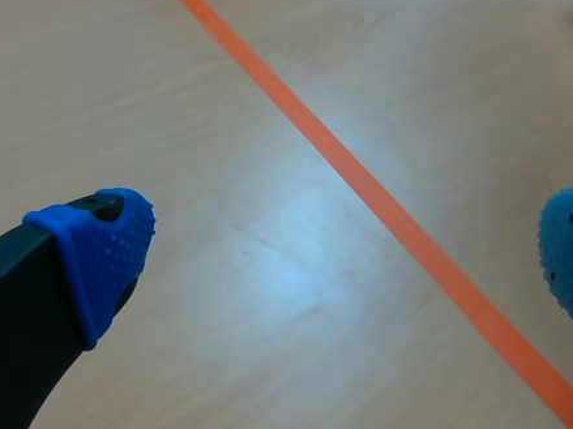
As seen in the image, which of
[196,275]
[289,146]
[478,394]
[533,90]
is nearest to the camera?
[478,394]

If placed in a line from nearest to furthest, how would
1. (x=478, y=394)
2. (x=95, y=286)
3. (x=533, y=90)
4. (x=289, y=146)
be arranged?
(x=95, y=286) < (x=478, y=394) < (x=289, y=146) < (x=533, y=90)

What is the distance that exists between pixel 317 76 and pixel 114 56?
0.179m

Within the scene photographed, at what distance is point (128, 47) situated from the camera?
454 mm

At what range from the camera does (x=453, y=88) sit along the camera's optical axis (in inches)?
16.80

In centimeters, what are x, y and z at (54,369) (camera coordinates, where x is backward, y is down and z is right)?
(-8.9, 2.6, -3.9)

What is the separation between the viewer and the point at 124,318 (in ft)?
1.035

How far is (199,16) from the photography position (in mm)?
478

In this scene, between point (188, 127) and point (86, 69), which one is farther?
point (86, 69)

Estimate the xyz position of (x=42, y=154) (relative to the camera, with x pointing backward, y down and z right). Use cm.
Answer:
(-38.7, -4.5, -18.2)

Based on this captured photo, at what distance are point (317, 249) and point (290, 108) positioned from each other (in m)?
0.131

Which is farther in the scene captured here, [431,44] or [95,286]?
[431,44]

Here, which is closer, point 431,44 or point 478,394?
point 478,394

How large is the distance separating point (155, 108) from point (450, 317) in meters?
0.271

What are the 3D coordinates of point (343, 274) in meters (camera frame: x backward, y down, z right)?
(-0.331, 0.038, 0.037)

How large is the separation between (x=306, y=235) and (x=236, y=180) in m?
0.067

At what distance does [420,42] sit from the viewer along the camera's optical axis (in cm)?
46.0

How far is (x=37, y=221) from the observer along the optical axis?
87mm

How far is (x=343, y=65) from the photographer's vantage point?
44.0 centimetres

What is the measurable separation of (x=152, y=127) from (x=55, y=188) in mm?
84

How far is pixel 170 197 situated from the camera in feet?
1.197

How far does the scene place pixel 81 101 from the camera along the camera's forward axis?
41.8 cm

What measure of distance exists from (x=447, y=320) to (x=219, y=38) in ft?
1.025
